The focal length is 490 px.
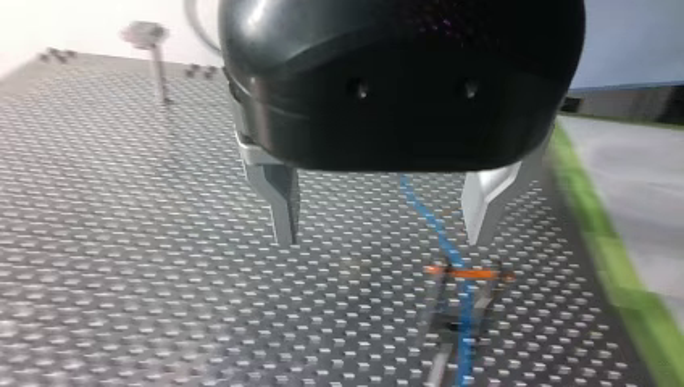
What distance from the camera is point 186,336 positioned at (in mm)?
385

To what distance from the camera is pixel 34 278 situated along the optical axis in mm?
419

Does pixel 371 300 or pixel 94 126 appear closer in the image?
pixel 371 300

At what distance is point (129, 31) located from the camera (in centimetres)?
61.2

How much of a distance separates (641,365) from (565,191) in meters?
0.265

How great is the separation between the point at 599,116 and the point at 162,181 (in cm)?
71.4

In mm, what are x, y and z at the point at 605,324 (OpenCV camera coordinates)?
(227, 102, 433)

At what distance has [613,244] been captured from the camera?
533 millimetres

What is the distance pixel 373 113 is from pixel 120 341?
36.3 centimetres

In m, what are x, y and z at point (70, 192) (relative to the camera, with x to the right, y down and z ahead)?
(-0.294, -0.017, 0.522)

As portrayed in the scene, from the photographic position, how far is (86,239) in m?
0.465

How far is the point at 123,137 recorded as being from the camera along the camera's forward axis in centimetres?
62.5

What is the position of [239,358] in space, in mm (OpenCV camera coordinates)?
(-82, 114, 372)

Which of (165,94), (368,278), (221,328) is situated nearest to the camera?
(221,328)

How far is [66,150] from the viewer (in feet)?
1.923

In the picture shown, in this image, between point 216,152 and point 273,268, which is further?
point 216,152

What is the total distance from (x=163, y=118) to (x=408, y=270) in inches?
16.41

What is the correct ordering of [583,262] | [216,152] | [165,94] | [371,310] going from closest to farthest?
[371,310] < [583,262] < [216,152] < [165,94]

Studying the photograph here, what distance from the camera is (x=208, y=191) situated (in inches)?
21.54

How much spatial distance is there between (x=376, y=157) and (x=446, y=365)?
0.694ft

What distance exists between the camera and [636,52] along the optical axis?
32.92 inches

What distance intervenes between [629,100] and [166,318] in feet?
2.964

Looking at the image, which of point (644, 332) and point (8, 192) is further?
point (8, 192)
